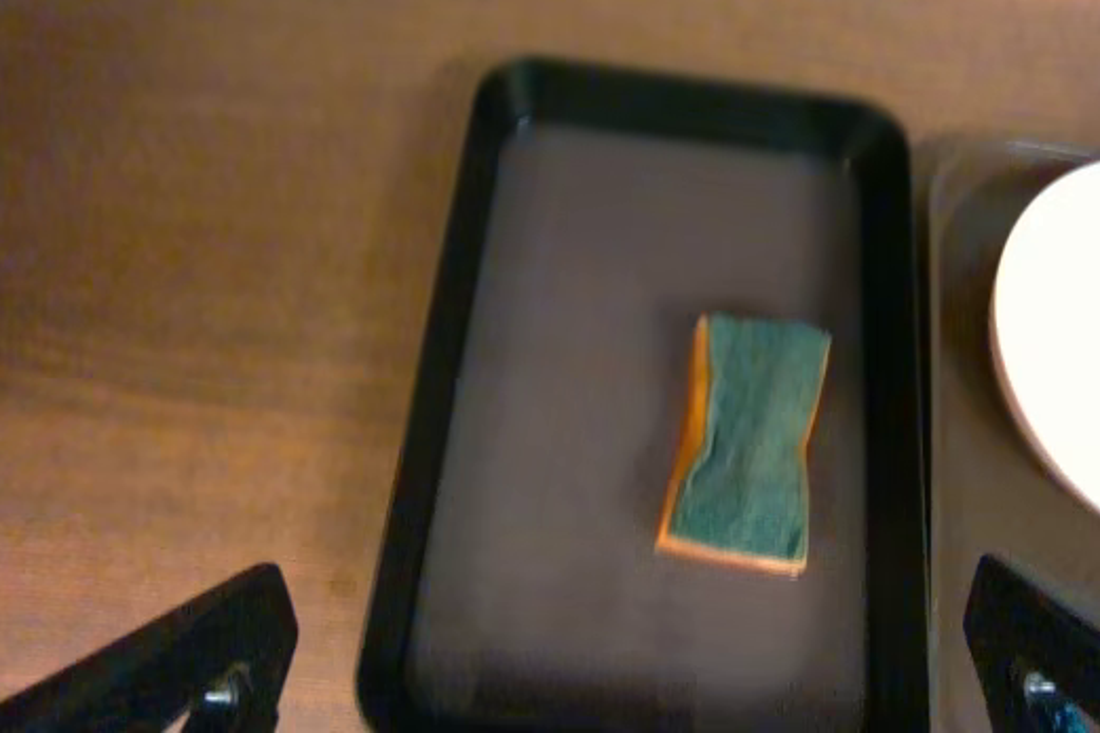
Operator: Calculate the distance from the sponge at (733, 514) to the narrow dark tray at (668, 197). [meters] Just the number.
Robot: 0.153
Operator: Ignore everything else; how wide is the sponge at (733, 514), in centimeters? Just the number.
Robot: 4.6
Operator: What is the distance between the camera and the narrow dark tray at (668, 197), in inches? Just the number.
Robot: 12.7
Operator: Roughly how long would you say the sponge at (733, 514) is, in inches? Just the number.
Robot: 3.7
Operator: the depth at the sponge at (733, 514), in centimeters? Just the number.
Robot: 24.7
